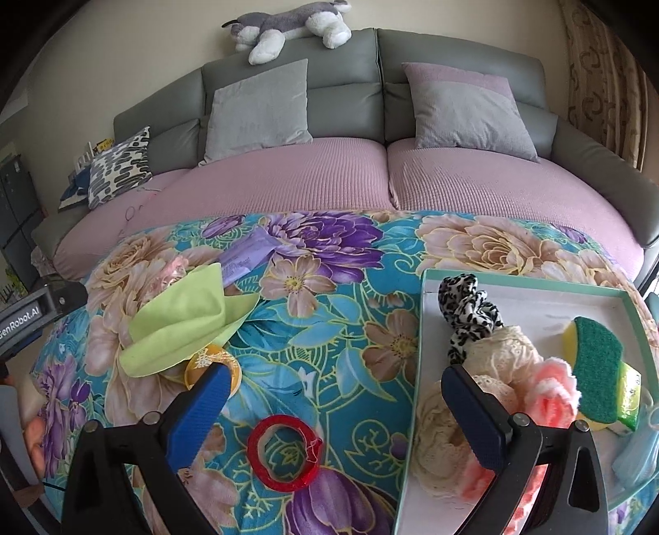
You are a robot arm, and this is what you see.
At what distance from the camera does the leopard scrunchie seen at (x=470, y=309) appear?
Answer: 0.16 m
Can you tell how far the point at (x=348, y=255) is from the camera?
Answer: 0.29 m
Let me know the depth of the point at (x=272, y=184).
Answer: 0.47 m
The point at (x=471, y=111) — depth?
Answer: 0.51 m
